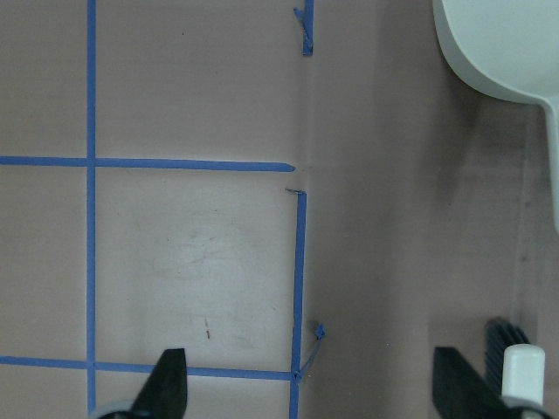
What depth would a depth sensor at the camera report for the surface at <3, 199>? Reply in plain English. It's about 46.8 centimeters away.
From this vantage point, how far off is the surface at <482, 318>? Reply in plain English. It's about 45.0 centimeters away.
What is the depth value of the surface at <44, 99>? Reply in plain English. Approximately 45.8 centimeters.
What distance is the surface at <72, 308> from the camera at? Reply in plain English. The depth is 47.3 centimeters.
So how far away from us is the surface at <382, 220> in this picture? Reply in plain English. Close to 44.9 centimeters.
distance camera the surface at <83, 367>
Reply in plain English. Around 47.7 centimeters.
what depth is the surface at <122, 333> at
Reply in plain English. Roughly 47.2 centimeters.
